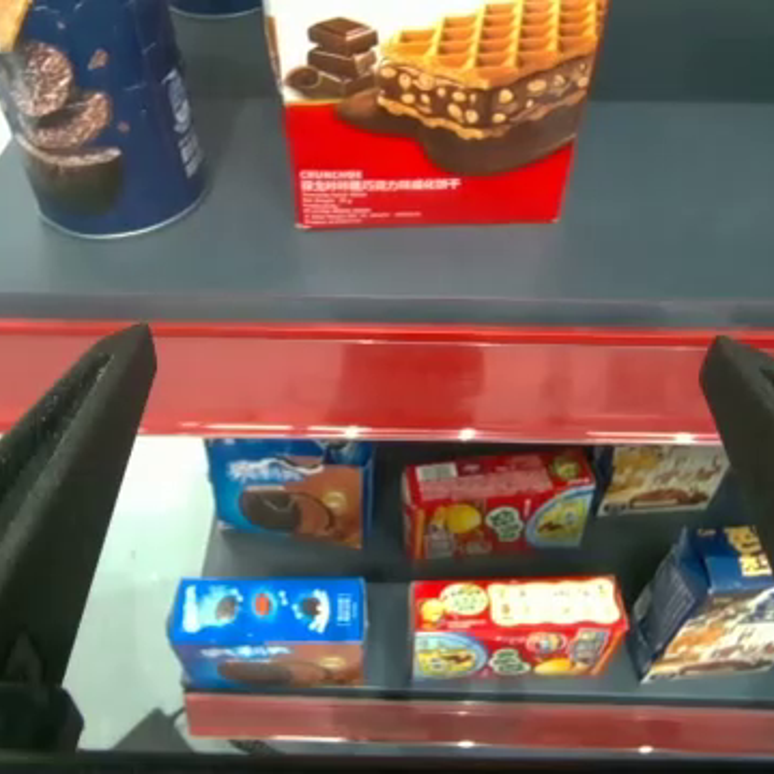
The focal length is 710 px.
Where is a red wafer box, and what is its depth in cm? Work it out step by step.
Pixel: (512, 626)
Edges: (411, 629), (626, 625)
Span in pixels = sqrt((626 - 411)^2 + (629 - 625)^2) = 215 px
Actual span ≈ 15.0 cm
Depth = focal length * actual span / span in pixels = 710 * 15.0 / 215 = 49.5 cm
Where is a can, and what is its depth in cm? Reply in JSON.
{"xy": [82, 54], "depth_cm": 20.8}
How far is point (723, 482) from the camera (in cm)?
62.5
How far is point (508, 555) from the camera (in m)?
0.614
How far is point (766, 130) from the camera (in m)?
0.298
